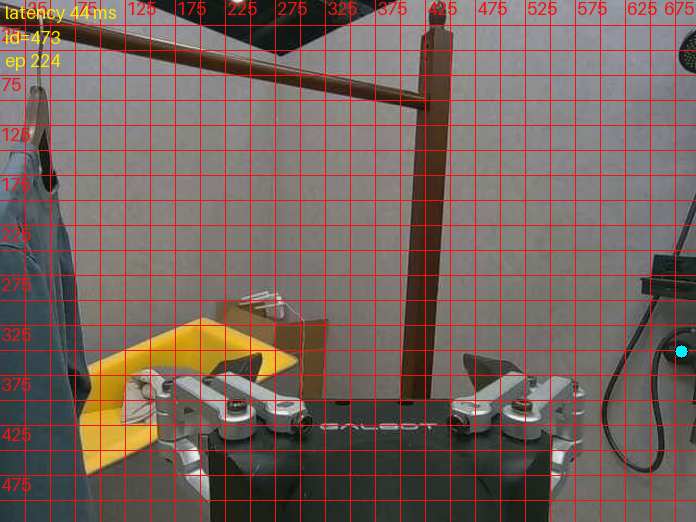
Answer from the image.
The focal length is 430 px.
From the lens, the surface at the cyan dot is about forty inches away.
